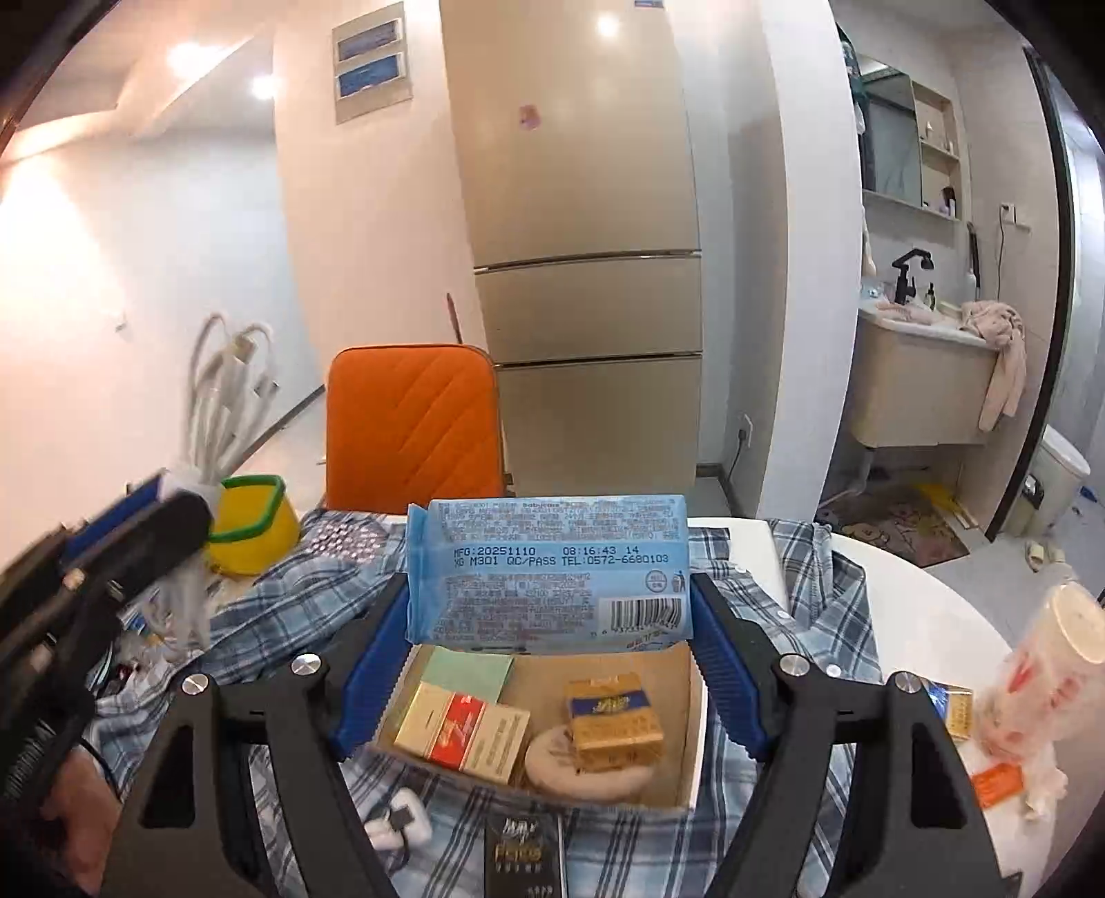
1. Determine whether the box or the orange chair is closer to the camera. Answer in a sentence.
Of the orange chair and the box, the one nearer the lens is the box.
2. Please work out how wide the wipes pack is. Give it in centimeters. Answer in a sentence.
The physical width of the wipes pack comes out to 4.0 centimeters.
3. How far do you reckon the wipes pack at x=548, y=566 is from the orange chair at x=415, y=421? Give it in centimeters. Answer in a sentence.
The vector from the wipes pack to the orange chair has a length of 50.4 centimeters.
